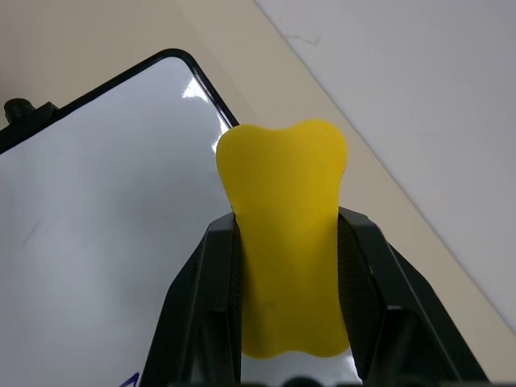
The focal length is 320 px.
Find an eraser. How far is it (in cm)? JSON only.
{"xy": [284, 243], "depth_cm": 8.4}
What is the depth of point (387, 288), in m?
0.064
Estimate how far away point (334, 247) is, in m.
0.086
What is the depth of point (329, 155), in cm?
8.9
